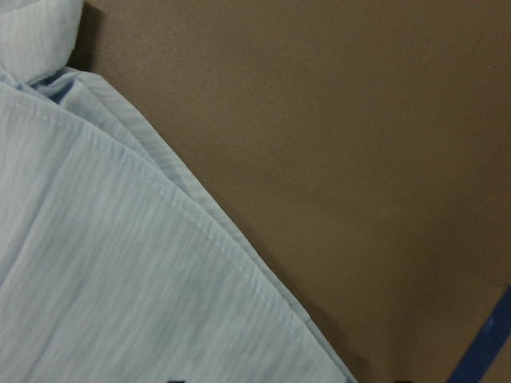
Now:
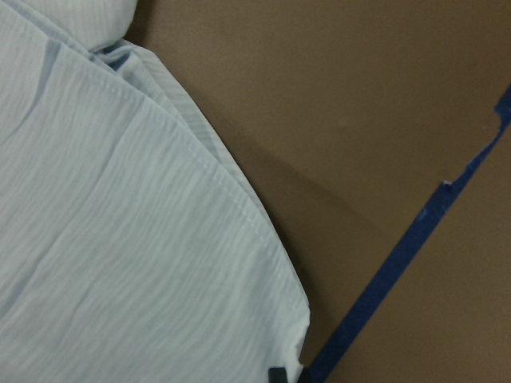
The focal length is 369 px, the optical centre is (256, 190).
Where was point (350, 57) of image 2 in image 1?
[390, 136]
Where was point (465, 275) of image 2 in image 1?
out of view
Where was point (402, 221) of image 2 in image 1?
[463, 333]
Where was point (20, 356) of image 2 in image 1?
out of view
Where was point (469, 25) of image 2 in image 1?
out of view
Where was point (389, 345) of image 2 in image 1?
out of view
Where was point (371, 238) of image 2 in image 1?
[427, 354]
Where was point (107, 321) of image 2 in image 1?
out of view
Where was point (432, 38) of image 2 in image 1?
[485, 114]
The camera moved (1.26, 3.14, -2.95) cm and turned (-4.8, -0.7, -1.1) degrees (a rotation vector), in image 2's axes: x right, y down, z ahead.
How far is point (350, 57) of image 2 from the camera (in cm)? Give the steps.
In image 1: (390, 136)
Lens distortion: small
Without the rotation = (390, 136) rotated by (4.8, 0.7, 1.1) degrees = (399, 106)
Disparity in x = 399 - 350 = 49 px
Pixels from centre = 399 - 256 = 143 px
Depth = (focal length × move right - pixels from centre × move ahead) / disparity = (369 × 1.26 - 143 × (-2.95)) / 49 = (464.94 - (-421.85)) / 49 = 886.79 / 49 = 18.1 cm
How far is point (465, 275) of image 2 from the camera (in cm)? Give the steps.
In image 1: out of view, so can't triangulate
Estimated depth ≈ 17.5 cm
